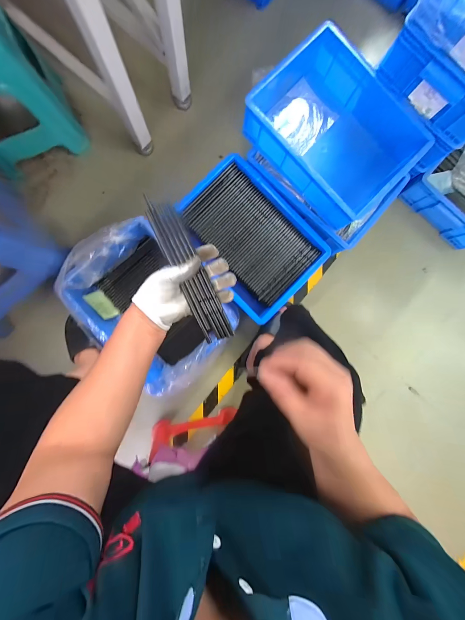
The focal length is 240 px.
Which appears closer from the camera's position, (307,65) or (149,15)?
(149,15)

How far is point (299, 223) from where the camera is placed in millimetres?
725

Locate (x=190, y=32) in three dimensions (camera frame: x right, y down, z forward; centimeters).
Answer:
(-11.5, -76.9, 66.1)

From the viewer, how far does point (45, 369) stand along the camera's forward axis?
0.781 metres

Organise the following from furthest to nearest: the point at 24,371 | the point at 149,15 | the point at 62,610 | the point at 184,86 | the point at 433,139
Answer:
the point at 184,86 > the point at 433,139 > the point at 149,15 > the point at 24,371 > the point at 62,610

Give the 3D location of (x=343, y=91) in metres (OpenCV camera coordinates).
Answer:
(0.322, -0.633, 0.691)

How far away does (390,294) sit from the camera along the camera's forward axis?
3.184 ft

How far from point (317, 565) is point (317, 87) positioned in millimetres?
1039

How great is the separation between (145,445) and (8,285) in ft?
1.893

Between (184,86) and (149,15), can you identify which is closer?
(149,15)

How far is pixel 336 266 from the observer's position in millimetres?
1135

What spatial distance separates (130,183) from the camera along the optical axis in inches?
31.46

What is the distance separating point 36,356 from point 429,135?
1.320m

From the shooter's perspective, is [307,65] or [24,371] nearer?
[24,371]

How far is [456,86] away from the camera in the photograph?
55.3 cm

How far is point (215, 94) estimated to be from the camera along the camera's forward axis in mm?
787

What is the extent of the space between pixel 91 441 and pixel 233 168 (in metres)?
0.731

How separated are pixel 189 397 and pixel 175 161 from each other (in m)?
0.827

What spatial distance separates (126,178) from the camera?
79.6 cm

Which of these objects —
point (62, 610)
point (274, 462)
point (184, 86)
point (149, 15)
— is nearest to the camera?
point (62, 610)

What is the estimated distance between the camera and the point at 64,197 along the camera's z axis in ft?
2.458

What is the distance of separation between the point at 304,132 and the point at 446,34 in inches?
12.43

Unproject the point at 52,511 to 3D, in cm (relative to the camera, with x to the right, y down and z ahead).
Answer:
(-15.4, 17.2, 20.4)
